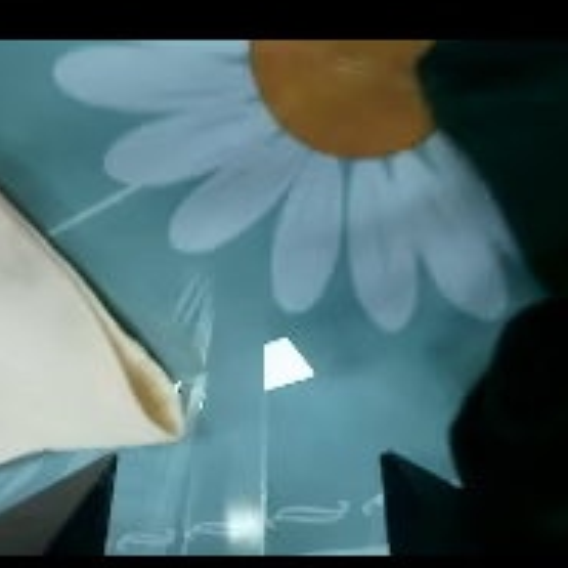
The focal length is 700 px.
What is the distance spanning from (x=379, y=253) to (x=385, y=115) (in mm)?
35

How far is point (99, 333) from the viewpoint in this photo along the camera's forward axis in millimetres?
195

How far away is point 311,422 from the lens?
214mm

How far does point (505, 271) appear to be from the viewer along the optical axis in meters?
0.167

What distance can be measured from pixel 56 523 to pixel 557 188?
0.126 metres

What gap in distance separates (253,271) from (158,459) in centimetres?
9.5

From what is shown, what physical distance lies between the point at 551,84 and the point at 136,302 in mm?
117

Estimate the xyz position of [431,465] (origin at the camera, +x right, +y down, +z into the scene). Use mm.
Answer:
(45, 55, 213)

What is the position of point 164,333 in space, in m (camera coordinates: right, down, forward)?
(-0.035, 0.014, 0.203)

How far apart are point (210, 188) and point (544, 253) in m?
0.078

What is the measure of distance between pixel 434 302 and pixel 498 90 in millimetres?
55

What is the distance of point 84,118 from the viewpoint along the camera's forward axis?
6.52 inches

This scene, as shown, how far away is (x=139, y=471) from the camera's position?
25.0 centimetres

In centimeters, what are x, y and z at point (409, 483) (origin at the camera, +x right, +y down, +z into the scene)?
(3.1, 4.9, 17.2)

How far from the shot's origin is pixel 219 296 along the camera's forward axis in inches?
7.52

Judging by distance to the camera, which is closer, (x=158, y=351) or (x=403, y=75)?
(x=403, y=75)

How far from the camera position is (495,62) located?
138 mm

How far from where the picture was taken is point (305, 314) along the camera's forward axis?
188 millimetres

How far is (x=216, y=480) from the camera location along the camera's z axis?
0.243m

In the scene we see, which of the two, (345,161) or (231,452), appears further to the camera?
(231,452)
